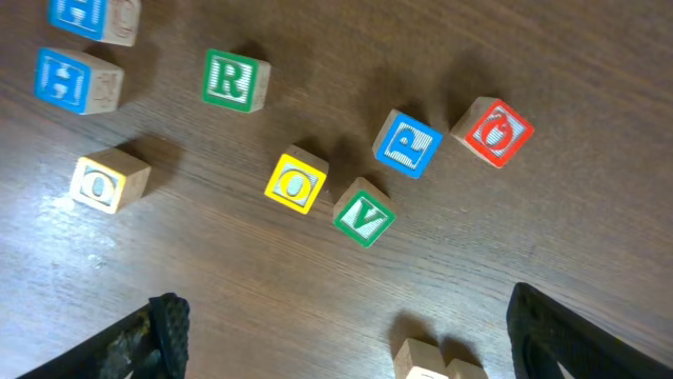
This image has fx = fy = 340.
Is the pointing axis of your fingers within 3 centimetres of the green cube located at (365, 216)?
No

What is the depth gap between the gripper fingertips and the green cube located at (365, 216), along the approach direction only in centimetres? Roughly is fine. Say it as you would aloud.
Twelve centimetres

